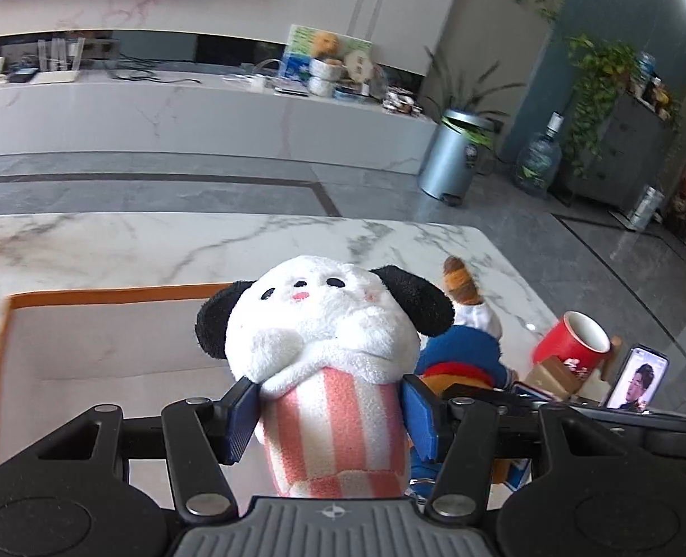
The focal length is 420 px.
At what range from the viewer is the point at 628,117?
2381mm

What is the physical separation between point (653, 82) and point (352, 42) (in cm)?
260.1

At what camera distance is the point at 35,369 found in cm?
31.0

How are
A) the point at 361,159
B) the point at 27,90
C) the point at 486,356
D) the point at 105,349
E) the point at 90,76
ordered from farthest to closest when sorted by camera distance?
1. the point at 361,159
2. the point at 90,76
3. the point at 27,90
4. the point at 105,349
5. the point at 486,356

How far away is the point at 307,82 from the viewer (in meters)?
1.84

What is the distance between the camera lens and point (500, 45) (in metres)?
2.06

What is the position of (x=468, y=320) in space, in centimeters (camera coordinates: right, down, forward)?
(8.1, 2.7, 25.9)

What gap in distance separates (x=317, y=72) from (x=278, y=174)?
530 millimetres

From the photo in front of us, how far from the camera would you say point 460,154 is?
186.0 cm

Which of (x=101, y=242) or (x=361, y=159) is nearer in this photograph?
(x=101, y=242)

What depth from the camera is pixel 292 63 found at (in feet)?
5.84

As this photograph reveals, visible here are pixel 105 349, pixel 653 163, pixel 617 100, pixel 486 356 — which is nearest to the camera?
pixel 486 356

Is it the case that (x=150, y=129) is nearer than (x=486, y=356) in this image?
No

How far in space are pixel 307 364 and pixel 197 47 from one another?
6.457 feet

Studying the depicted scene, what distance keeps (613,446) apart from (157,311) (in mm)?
341

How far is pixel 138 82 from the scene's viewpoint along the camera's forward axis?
1.40m

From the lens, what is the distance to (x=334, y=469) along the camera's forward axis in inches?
4.67

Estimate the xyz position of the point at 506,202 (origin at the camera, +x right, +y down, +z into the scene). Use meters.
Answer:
(0.964, -0.446, 2.313)

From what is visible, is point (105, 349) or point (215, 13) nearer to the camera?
point (105, 349)

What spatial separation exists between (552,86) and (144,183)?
8.191 ft

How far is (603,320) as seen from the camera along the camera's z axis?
5.297 ft

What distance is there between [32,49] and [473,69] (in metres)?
2.29

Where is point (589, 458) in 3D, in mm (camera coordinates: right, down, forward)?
(48, 35, 66)
